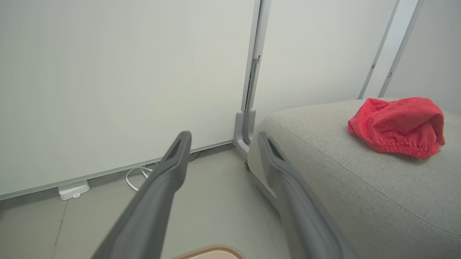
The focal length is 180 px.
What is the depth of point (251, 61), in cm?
77.4
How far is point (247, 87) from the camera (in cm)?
82.9
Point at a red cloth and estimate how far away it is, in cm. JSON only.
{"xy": [397, 125], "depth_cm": 37.6}
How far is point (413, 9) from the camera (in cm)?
101.8
